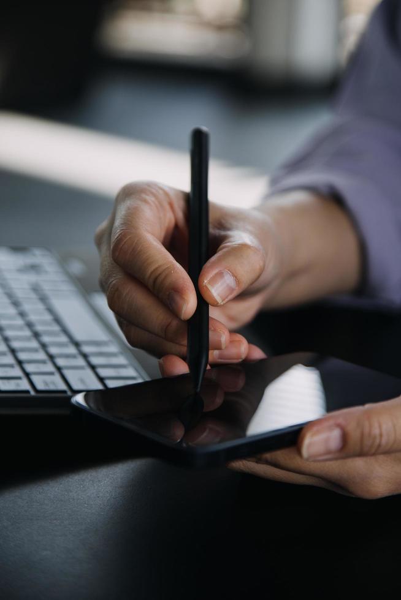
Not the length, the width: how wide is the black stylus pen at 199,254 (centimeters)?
About 0.8 cm.
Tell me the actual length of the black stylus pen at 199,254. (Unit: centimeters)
About 11.7 cm.
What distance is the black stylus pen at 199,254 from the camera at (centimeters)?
About 55.6 cm.
